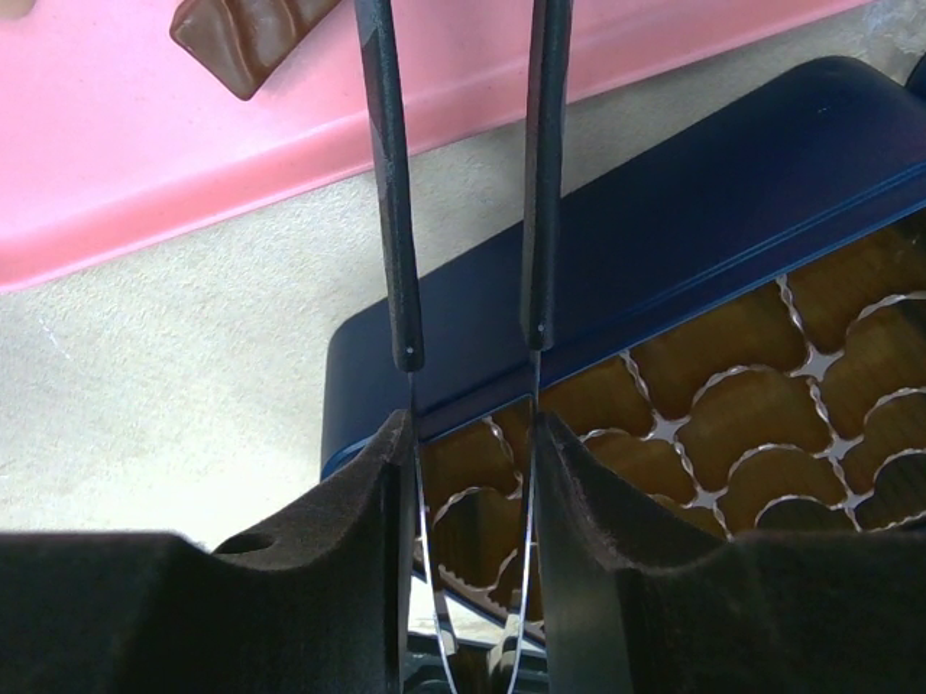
Compared with the pink tray at pixel column 60, row 145, the jaws are further to the right in the image.
Direction to move the gripper sideways, toward the chocolate at pixel column 239, row 35: left.
Considering only the image's vertical axis, the way the chocolate at pixel column 239, row 35 lies from the pink tray at pixel column 60, row 145 is up.
